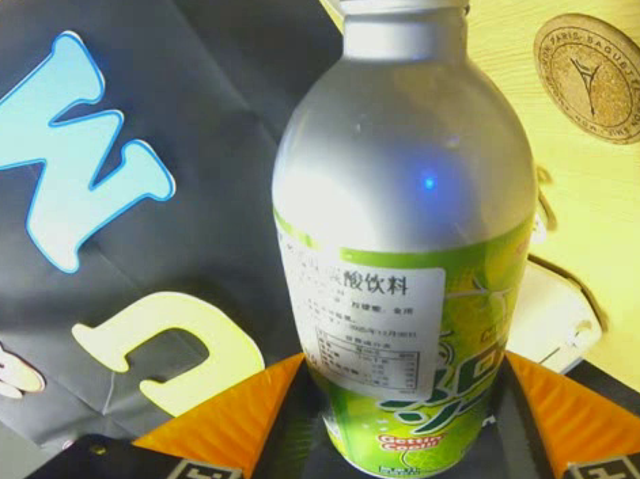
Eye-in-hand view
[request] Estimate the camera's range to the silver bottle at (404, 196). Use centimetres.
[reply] 7.6
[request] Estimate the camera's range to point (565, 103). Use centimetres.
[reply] 27.7
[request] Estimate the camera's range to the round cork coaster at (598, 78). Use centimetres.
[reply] 22.2
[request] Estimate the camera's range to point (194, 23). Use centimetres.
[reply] 56.5
